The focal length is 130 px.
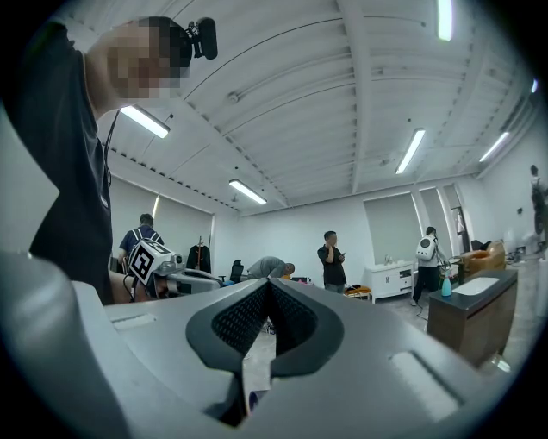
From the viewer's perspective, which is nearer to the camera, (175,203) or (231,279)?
(175,203)

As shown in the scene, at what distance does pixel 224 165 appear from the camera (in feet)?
7.430

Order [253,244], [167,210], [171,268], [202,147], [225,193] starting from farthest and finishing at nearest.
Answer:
[253,244] > [225,193] > [167,210] > [202,147] > [171,268]

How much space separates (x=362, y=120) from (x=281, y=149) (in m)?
1.238

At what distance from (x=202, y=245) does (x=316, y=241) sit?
2898 mm

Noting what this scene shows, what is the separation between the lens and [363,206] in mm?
3064

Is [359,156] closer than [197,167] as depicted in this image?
Yes

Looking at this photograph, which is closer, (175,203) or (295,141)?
(295,141)

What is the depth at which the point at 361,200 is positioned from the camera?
3113 millimetres

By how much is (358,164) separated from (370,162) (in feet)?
1.681

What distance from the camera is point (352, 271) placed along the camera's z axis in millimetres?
2799

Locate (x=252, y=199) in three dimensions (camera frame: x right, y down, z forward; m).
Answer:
(-0.654, -0.590, 3.830)

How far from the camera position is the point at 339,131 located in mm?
1568

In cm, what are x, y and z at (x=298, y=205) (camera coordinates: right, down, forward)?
(70.2, -39.4, 369.3)

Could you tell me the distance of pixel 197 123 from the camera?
4.095ft

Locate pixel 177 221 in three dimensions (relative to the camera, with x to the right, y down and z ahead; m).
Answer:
(-2.429, 0.058, 2.845)

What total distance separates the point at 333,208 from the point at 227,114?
125.11 inches

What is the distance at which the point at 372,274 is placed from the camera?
2234 mm

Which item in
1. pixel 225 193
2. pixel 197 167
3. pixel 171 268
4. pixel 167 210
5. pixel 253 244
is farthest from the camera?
pixel 253 244

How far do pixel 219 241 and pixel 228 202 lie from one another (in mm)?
1253

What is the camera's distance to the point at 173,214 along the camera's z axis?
277.4 centimetres

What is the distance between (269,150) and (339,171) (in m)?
1.559

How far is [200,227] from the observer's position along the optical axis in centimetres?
342.8
